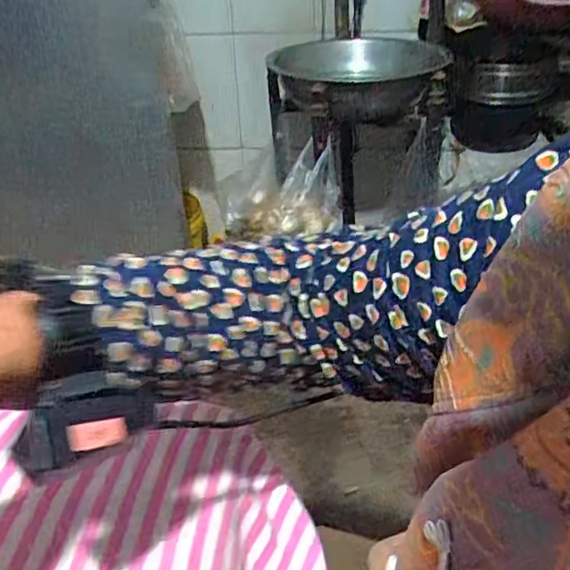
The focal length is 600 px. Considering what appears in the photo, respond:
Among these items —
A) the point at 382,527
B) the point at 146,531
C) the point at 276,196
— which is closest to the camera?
the point at 146,531

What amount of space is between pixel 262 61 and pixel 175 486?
1355 millimetres

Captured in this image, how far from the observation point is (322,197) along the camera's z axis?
3.826 ft

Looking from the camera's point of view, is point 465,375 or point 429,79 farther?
point 429,79

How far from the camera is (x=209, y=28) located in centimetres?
132.2

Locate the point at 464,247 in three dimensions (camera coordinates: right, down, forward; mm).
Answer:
(83, -17, 276)

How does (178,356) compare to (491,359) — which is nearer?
(491,359)

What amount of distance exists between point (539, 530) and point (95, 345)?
21.1 centimetres

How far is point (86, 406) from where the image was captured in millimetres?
297

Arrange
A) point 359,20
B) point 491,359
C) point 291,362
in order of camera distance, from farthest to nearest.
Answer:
point 359,20 > point 291,362 > point 491,359

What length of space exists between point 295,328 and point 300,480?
82.2cm

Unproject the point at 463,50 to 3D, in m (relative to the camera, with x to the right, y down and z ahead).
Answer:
(0.380, -0.500, 1.264)

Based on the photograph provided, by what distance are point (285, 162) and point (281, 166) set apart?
0.012m

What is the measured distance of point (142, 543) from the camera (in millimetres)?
425

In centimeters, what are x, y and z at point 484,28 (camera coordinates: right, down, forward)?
(43.1, -55.4, 127.6)

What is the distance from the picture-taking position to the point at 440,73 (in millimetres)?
1179

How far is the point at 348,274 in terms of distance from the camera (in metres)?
0.330

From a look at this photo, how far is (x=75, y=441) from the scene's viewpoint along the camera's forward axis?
11.19 inches

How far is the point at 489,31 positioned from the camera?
1282 millimetres

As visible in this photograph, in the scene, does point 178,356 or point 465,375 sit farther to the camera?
point 178,356

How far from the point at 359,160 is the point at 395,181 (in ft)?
0.515

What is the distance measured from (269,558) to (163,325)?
10.43 inches

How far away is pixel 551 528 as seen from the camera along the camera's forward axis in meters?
0.214
